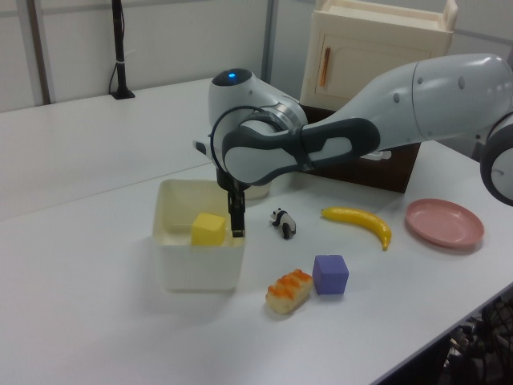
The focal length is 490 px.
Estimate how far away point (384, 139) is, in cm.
67.0
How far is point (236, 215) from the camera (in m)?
0.953
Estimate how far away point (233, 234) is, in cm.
101.2
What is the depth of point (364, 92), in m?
0.680
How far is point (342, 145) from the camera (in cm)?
67.8
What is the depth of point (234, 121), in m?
0.833
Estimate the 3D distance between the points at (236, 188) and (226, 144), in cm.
19.4
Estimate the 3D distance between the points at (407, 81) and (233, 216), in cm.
43.4
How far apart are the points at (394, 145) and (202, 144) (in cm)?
38.7
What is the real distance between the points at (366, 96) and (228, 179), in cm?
34.6
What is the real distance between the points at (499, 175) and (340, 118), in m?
0.216
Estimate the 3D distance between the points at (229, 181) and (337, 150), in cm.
30.1
